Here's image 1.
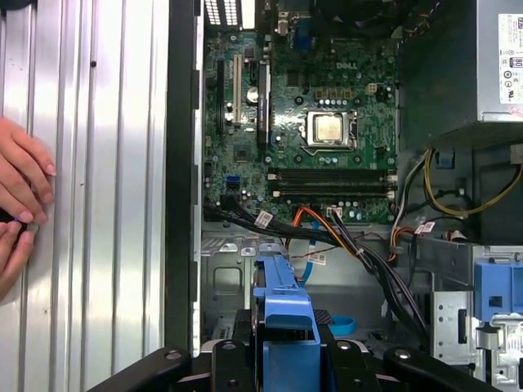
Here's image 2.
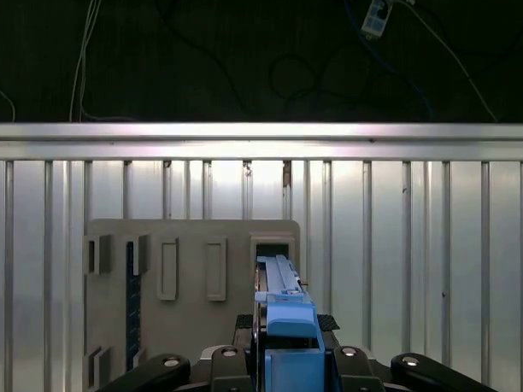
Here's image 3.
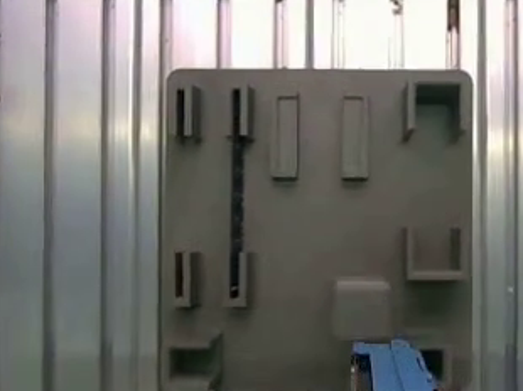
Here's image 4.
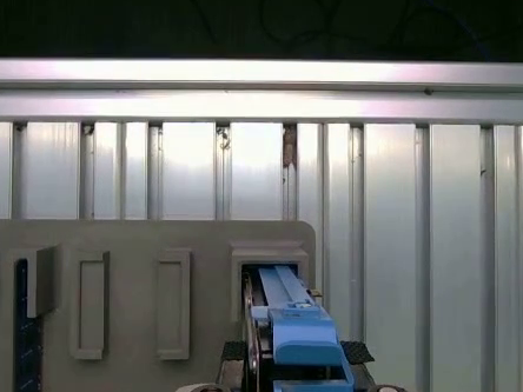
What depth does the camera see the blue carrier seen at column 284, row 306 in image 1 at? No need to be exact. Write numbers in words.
Thirteen centimetres.
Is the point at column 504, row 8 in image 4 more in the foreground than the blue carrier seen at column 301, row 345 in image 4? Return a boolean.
False
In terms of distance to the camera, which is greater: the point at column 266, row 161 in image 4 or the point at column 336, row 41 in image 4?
The point at column 336, row 41 in image 4.
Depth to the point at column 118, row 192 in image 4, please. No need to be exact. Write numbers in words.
Twenty-eight centimetres.
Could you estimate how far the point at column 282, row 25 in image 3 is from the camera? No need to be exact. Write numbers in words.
Forty-seven centimetres.
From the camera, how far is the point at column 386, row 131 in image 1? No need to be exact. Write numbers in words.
Forty-two centimetres.
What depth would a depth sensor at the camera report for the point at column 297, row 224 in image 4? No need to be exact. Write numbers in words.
Twenty-seven centimetres.
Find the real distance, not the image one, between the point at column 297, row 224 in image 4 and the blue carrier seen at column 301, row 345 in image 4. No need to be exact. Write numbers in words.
Fifteen centimetres.
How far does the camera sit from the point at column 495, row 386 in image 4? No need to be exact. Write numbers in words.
Twenty-eight centimetres.
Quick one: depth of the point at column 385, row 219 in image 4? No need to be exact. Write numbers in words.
Twenty-eight centimetres.
